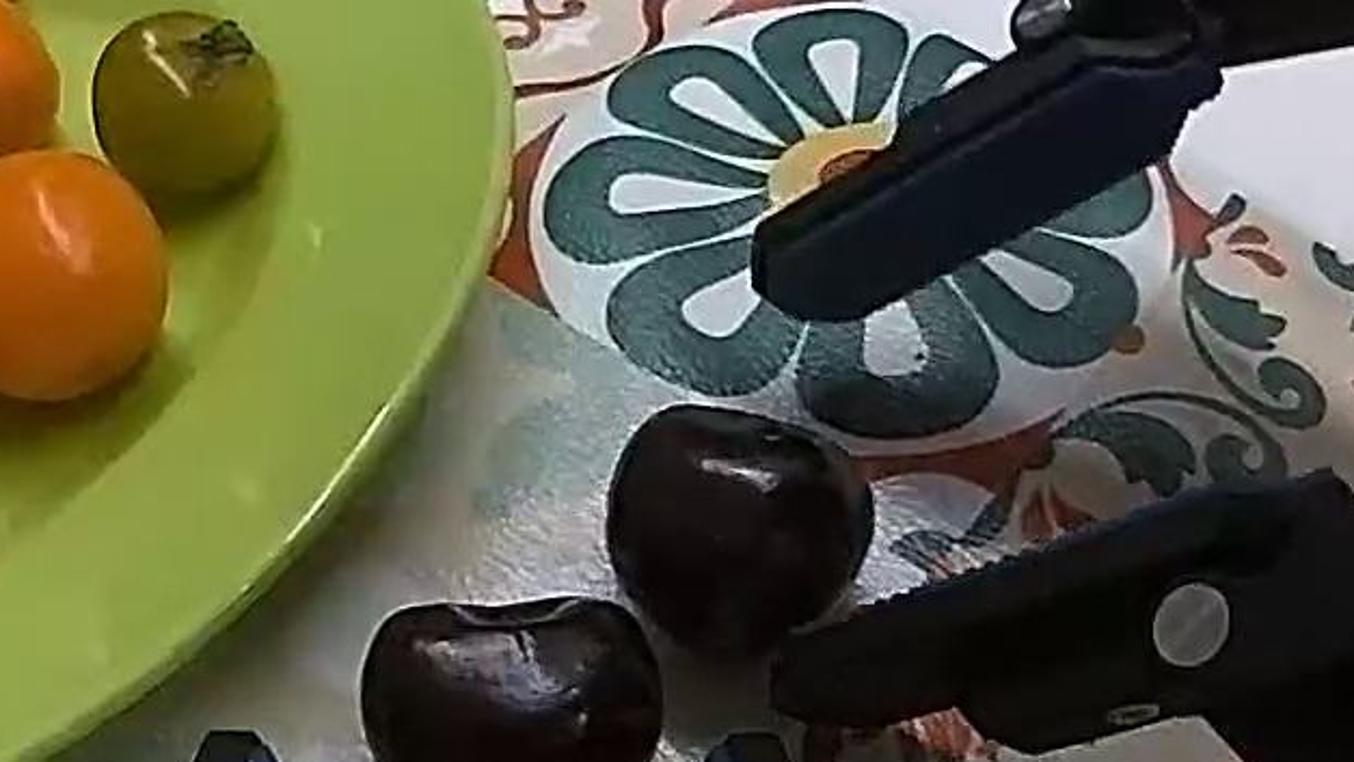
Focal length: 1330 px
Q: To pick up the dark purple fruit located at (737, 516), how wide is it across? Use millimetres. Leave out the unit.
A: 28
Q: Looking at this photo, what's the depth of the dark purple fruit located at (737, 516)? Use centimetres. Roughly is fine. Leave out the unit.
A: 13
